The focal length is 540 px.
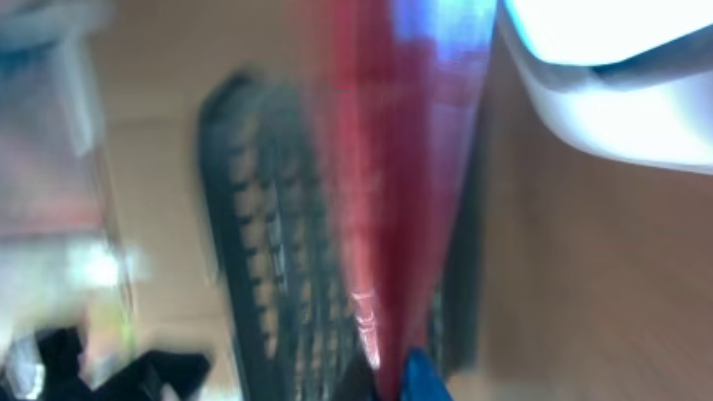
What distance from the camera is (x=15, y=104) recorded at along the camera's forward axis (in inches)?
36.65

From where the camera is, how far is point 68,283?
104.0 cm

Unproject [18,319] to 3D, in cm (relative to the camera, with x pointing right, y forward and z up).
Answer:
(-66.3, 107.2, -23.4)

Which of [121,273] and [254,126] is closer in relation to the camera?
[254,126]

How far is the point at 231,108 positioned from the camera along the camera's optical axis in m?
0.54

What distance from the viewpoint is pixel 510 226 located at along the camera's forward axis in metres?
0.44

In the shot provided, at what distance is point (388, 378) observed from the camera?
79 mm

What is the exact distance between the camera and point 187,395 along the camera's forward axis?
1.523 feet

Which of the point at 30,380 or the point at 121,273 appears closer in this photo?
the point at 30,380

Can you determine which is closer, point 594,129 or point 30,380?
point 594,129

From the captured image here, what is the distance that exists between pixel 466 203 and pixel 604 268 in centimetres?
31.8

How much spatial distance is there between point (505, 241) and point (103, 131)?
0.76 metres

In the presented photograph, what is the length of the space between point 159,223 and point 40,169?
22.7cm

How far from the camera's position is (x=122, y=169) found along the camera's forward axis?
0.96 meters

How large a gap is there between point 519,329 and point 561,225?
0.15 meters

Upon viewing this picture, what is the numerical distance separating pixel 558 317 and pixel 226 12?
0.74m

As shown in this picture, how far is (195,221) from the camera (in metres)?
0.98

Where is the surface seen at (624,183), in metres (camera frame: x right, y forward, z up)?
(0.117, 0.228, 0.007)

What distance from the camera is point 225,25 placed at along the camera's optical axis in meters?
0.88

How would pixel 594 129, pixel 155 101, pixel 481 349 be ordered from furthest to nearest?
pixel 155 101, pixel 481 349, pixel 594 129

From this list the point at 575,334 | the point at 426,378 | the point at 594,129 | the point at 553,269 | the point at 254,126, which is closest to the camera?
the point at 426,378

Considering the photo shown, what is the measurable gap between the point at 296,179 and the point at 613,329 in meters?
0.35

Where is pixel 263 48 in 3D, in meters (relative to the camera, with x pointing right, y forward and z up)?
(-0.152, 0.881, 0.249)
